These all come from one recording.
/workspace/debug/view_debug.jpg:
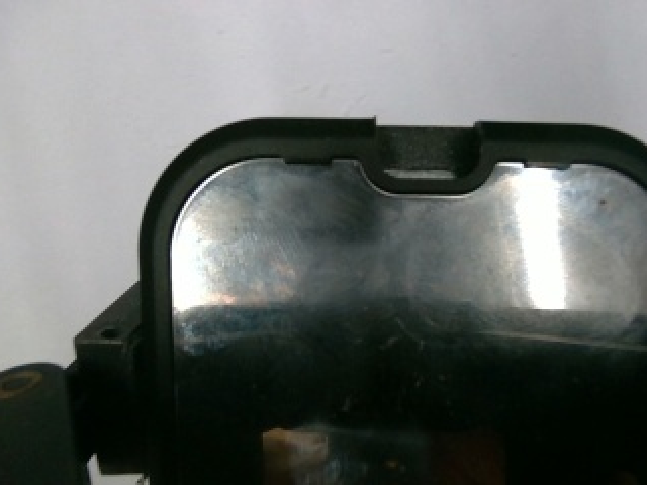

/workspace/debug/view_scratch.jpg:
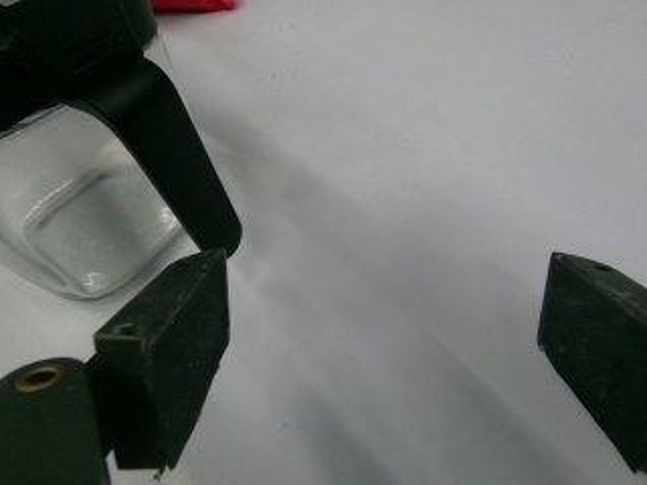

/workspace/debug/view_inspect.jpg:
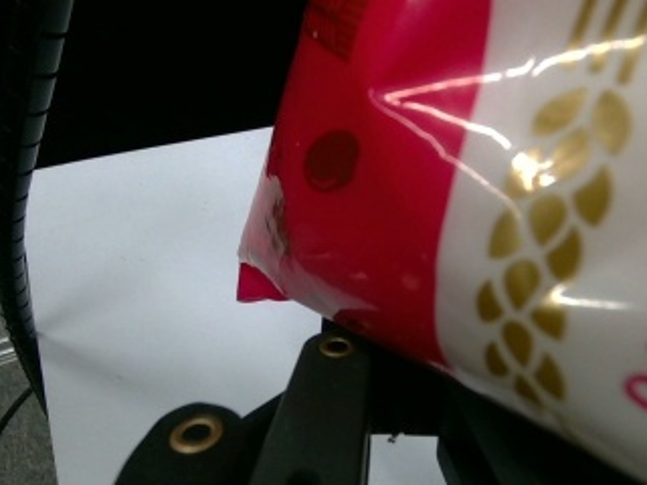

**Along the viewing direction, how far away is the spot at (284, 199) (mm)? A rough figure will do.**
Looks like 75 mm.

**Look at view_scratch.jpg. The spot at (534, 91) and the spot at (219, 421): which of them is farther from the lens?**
That would be the spot at (534, 91).

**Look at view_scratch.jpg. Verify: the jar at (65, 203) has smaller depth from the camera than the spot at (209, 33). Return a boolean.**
true

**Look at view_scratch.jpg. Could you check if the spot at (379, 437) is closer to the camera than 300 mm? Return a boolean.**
true

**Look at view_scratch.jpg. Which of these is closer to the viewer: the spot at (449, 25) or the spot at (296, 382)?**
Pretty sure it's the spot at (296, 382).

